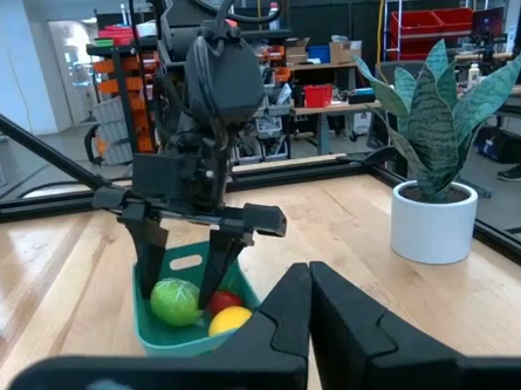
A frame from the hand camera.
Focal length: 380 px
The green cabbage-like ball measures 1.6 in across.
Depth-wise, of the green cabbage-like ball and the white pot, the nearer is the green cabbage-like ball.
